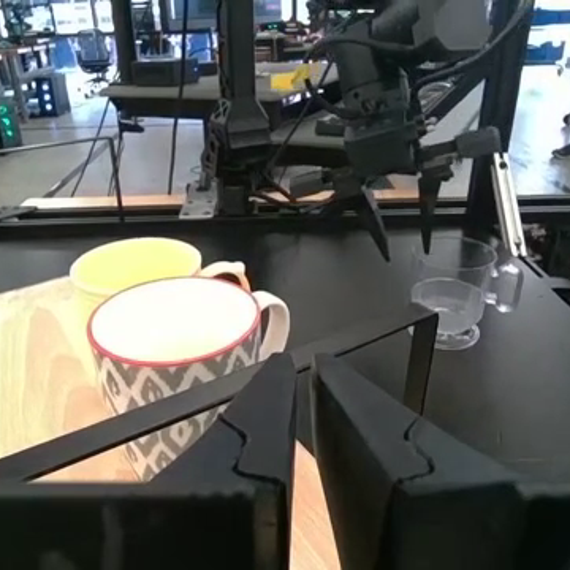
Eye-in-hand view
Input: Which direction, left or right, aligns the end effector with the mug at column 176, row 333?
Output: left
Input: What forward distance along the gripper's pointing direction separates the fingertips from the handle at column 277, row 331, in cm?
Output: 16.8
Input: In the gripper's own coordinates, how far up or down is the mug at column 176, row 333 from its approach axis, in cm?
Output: down: 4.5
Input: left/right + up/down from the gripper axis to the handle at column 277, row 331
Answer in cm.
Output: right: 0.2, then down: 6.6
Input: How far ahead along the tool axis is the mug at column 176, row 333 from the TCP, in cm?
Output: 12.2
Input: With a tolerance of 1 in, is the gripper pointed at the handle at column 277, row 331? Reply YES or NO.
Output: NO
